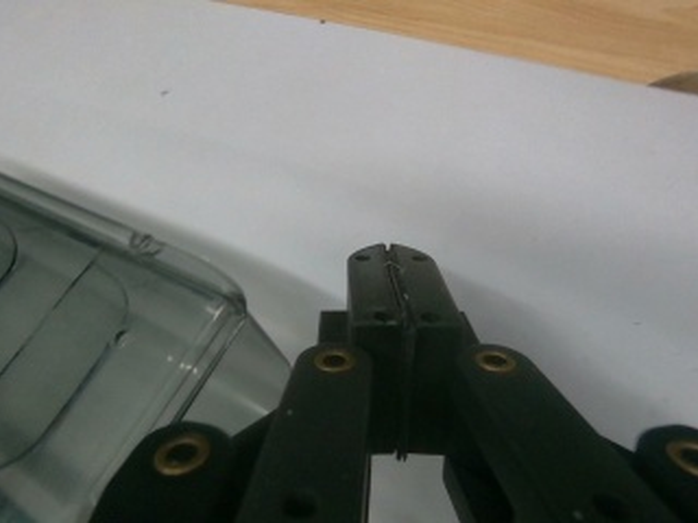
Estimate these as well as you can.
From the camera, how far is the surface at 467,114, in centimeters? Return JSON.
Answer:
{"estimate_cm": 16.7}
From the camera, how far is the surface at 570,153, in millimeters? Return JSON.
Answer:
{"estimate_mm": 151}
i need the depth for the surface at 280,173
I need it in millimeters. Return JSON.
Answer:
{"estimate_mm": 169}
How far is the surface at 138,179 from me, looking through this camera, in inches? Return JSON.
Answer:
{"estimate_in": 7.2}
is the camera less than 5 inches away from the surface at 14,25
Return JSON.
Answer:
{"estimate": false}
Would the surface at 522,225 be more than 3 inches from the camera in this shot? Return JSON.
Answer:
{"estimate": true}
